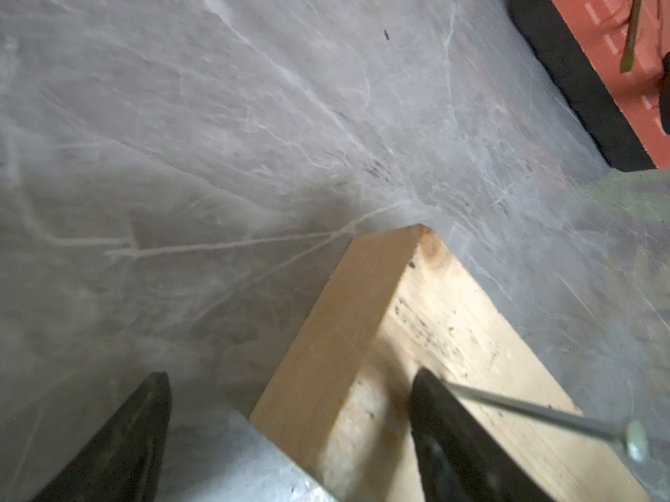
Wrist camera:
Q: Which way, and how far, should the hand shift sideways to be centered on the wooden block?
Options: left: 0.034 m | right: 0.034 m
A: right: 0.034 m
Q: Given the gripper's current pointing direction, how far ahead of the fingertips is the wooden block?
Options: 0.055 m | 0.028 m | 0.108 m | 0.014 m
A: 0.014 m
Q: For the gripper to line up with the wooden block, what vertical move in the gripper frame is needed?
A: up: 0.014 m
